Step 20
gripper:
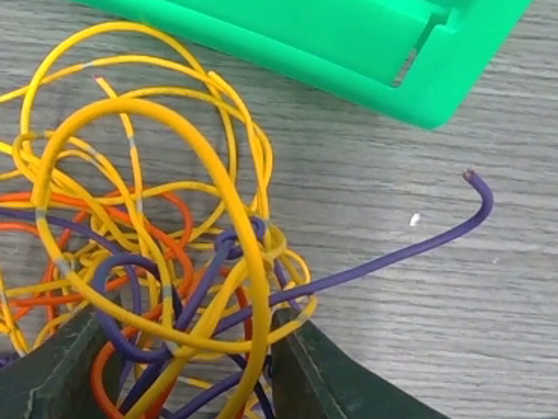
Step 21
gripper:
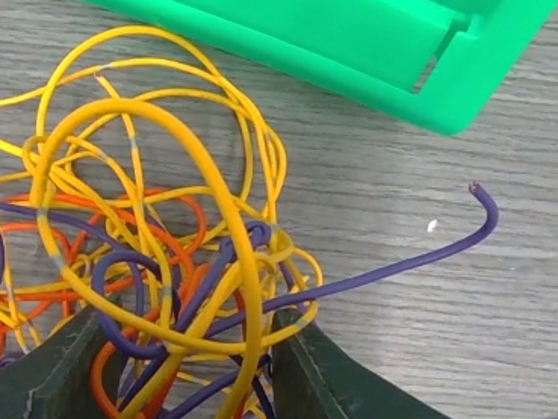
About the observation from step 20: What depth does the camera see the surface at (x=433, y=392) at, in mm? 191
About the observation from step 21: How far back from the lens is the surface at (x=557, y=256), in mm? 199
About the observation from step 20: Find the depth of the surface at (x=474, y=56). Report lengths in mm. 151
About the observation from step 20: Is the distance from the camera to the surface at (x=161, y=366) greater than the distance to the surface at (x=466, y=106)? no
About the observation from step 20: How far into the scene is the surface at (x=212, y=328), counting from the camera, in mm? 123
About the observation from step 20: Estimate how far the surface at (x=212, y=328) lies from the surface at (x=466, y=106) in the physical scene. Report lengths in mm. 115
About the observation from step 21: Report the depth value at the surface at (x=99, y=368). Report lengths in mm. 112
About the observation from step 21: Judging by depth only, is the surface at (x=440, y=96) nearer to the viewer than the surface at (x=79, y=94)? yes
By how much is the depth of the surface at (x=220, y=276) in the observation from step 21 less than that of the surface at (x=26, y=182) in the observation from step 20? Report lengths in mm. 40
